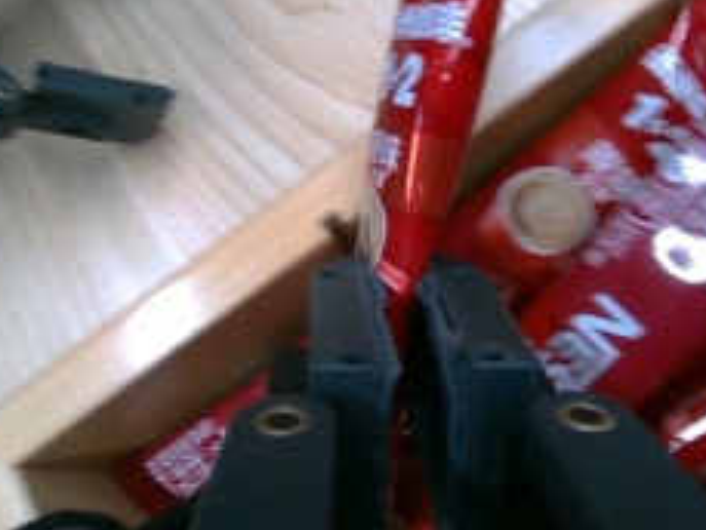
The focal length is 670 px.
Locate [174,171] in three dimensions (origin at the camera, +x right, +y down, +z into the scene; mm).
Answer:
(-57, -30, 211)

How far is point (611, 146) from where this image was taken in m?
0.112

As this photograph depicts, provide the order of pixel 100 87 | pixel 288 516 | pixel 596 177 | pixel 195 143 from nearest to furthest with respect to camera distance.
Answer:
1. pixel 288 516
2. pixel 596 177
3. pixel 100 87
4. pixel 195 143

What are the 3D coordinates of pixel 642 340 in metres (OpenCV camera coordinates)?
(0.044, 0.011, 0.103)

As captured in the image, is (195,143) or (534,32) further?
(195,143)

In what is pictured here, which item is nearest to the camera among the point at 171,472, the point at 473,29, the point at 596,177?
the point at 473,29

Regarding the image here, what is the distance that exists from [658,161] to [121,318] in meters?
0.092

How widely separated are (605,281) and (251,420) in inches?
2.50

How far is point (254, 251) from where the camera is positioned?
0.370ft

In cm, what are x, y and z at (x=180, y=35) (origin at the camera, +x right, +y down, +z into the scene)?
(-5.9, -7.9, 22.7)

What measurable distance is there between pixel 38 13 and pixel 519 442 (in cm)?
24.8

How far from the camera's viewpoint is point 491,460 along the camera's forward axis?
78 millimetres

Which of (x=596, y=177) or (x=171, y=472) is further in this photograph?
(x=171, y=472)

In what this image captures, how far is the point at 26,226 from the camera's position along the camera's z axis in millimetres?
218

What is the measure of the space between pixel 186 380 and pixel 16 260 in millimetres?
123

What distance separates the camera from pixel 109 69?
230 millimetres

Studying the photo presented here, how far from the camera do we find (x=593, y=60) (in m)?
0.113

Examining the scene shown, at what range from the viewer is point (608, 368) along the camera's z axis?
4.12 inches

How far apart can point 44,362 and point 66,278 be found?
2.6 centimetres

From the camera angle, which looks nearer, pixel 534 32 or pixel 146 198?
pixel 534 32

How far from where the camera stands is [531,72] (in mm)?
111

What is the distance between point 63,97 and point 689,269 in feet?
0.537

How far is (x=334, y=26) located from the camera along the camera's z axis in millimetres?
214
